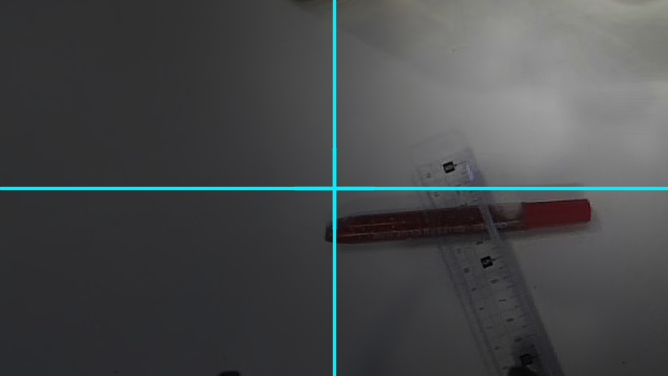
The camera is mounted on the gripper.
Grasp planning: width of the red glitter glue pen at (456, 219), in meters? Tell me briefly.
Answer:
Something like 0.014 m.
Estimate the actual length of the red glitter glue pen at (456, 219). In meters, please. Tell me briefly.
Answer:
About 0.130 m.
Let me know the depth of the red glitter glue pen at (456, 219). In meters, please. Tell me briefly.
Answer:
Depth: 0.288 m.
